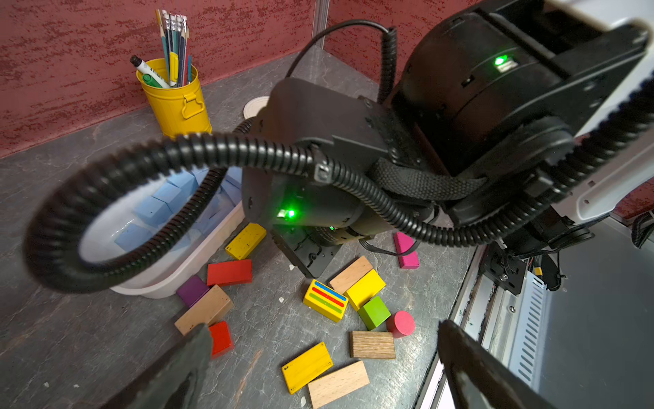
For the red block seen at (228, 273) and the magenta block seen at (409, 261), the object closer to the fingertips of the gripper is the red block.
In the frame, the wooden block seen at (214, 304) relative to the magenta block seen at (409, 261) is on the left.
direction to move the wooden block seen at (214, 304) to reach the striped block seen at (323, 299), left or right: right
